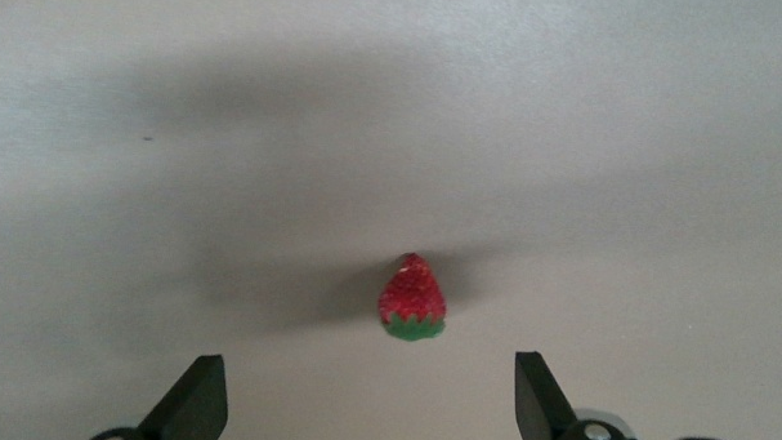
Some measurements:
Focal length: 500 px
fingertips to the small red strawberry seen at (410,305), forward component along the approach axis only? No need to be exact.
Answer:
The small red strawberry seen at (410,305): 0.06 m.
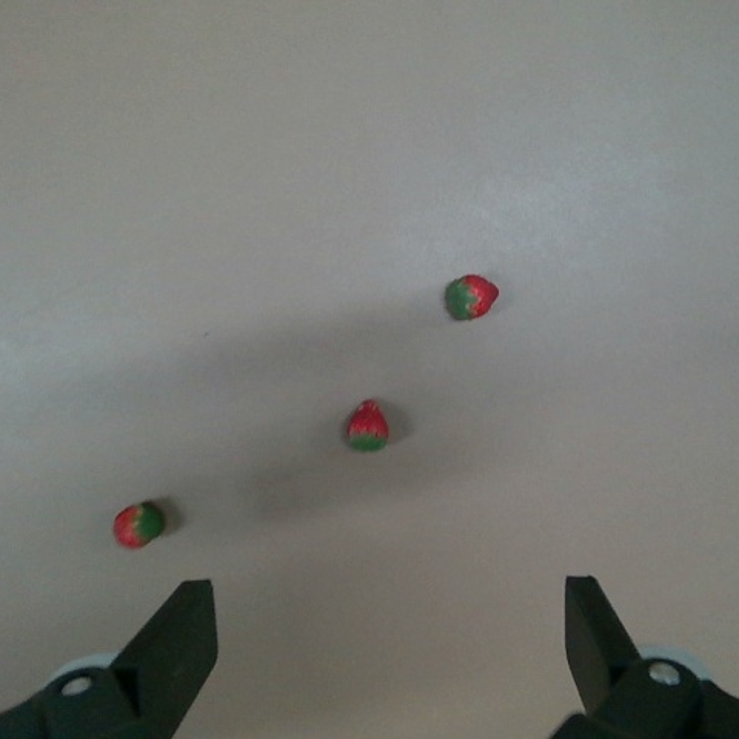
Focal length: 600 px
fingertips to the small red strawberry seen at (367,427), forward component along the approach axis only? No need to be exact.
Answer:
The small red strawberry seen at (367,427): 0.27 m.
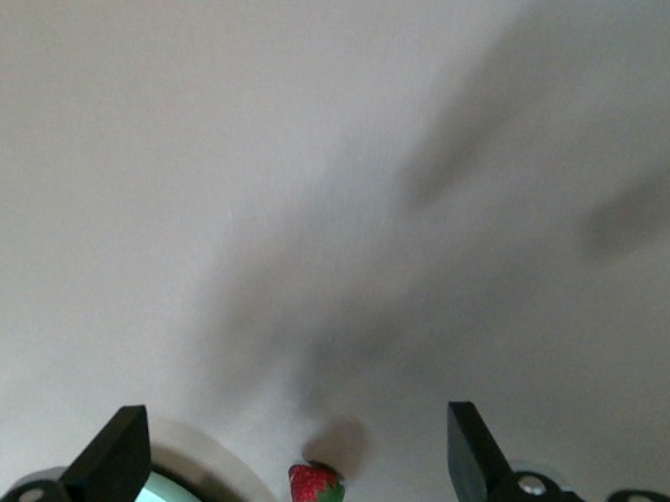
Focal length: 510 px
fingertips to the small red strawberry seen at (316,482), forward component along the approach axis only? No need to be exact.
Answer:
The small red strawberry seen at (316,482): 0.13 m.
